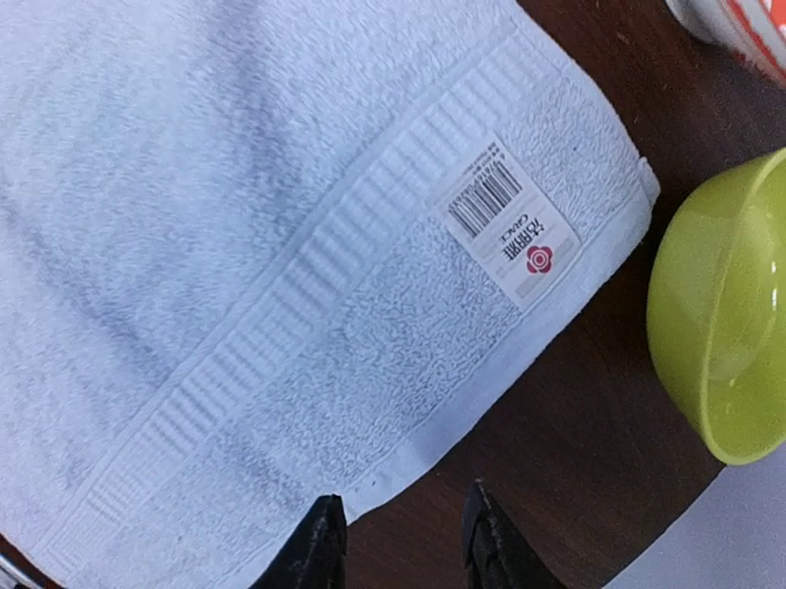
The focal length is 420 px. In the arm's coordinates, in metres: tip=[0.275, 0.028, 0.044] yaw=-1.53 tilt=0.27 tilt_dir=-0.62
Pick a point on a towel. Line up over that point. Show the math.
Towel: pixel (301, 226)
Spot straight below the gripper: (383, 430)
Offset right in the picture ≈ -0.021 m
Offset up in the picture ≈ 0.068 m
Picture right, in the arm's axes = (cos(yaw), sin(yaw)) = (cos(-1.53), sin(-1.53)) = (0.041, -0.999)
Picture up, in the arm's axes = (-sin(yaw), cos(yaw)) = (0.999, 0.041)
Move = offset right · picture right + offset up · picture up = -0.021 · (0.041, -0.999) + 0.068 · (0.999, 0.041) = (0.067, 0.024) m
Goal = tip + move = (0.275, 0.028) + (0.067, 0.024) = (0.342, 0.052) m
Distance to move = √(0.067² + 0.024²) = 0.071 m
Lined up already (within 0.02 m)? 0.071 ≥ 0.02, so no
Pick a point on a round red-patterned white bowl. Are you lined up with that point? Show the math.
Round red-patterned white bowl: pixel (708, 21)
Spot straight below the gripper: (383, 430)
Offset right in the picture ≈ 0.109 m
Offset up in the picture ≈ 0.141 m
Picture right, in the arm's axes = (cos(yaw), sin(yaw)) = (cos(-1.53), sin(-1.53)) = (0.041, -0.999)
Picture up, in the arm's axes = (-sin(yaw), cos(yaw)) = (0.999, 0.041)
Move = offset right · picture right + offset up · picture up = 0.109 · (0.041, -0.999) + 0.141 · (0.999, 0.041) = (0.145, -0.103) m
Goal = tip + move = (0.275, 0.028) + (0.145, -0.103) = (0.420, -0.075) m
Distance to move = √(0.145² + (-0.103)²) = 0.178 m
Lined up (within 0.02 m)? 0.178 ≥ 0.02, so no
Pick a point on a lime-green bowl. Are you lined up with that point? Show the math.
Lime-green bowl: pixel (716, 371)
Spot straight below the gripper: (383, 430)
Offset right in the picture ≈ 0.137 m
Offset up in the picture ≈ 0.009 m
Picture right, in the arm's axes = (cos(yaw), sin(yaw)) = (cos(-1.53), sin(-1.53)) = (0.041, -0.999)
Picture up, in the arm's axes = (-sin(yaw), cos(yaw)) = (0.999, 0.041)
Move = offset right · picture right + offset up · picture up = 0.137 · (0.041, -0.999) + 0.009 · (0.999, 0.041) = (0.015, -0.136) m
Goal = tip + move = (0.275, 0.028) + (0.015, -0.136) = (0.290, -0.108) m
Distance to move = √(0.015² + (-0.136)²) = 0.137 m
Lined up (within 0.02 m)? 0.137 ≥ 0.02, so no
